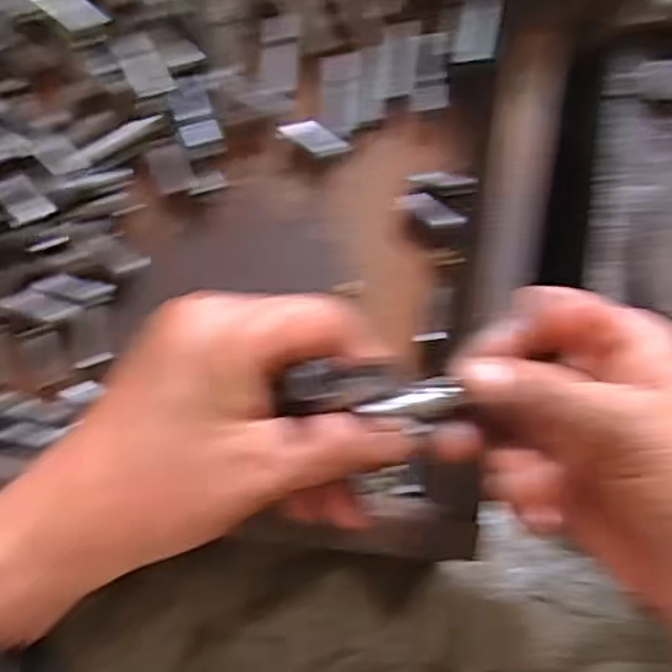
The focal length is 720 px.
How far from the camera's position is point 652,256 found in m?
0.314

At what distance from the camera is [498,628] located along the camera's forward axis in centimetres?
32.3

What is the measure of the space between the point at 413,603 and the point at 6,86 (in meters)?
0.289

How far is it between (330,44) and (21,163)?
146mm

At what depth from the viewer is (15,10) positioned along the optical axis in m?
0.304

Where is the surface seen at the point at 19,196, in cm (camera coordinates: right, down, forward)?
(-13.6, -6.0, 31.7)

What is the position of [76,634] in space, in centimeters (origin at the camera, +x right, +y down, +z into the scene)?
(-11.2, 12.9, 31.8)

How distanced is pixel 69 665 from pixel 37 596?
13.4 centimetres

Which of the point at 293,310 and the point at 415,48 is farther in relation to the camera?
the point at 415,48

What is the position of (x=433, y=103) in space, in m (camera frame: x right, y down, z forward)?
(0.046, -0.109, 0.338)

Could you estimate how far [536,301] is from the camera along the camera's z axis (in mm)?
263

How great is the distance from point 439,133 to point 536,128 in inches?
2.42

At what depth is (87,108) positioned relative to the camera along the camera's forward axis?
0.321 metres

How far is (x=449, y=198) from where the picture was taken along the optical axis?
339 millimetres

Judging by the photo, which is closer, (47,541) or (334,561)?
(47,541)

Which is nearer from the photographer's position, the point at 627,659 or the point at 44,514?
the point at 44,514

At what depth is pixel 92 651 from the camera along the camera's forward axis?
1.038 feet

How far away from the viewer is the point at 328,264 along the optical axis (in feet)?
1.122

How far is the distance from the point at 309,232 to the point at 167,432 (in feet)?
0.514

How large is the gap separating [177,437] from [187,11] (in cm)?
20.1

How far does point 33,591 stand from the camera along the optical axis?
206 mm
